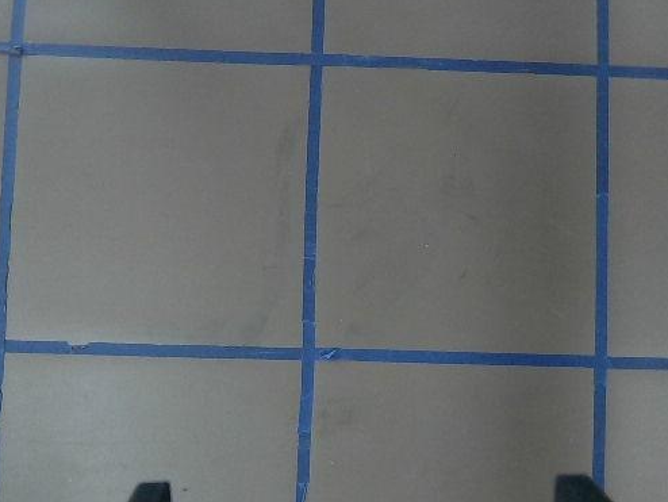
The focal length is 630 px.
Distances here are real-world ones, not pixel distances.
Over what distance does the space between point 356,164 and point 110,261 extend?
0.211m

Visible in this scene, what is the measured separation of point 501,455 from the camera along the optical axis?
0.502m

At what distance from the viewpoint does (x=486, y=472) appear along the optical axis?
50.0cm

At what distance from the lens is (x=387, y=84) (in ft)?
1.685

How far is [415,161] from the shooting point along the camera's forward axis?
1.677 feet

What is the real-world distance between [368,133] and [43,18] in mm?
276

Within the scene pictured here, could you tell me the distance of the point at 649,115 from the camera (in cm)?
52.5

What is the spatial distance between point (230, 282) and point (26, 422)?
0.193 meters

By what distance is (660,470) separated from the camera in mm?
509

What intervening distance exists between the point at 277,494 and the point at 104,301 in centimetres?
20.5

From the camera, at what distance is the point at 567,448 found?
505 mm

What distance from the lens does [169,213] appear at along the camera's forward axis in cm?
49.6

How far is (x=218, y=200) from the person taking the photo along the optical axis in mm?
500

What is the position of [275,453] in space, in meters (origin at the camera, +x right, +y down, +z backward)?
(-0.046, 0.160, -0.491)

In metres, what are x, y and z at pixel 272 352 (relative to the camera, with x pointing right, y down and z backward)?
(-0.049, 0.081, -0.495)

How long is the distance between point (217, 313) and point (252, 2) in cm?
25.2

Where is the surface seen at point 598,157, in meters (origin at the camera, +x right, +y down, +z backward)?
(0.215, -0.076, -0.521)

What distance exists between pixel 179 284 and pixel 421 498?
10.07 inches
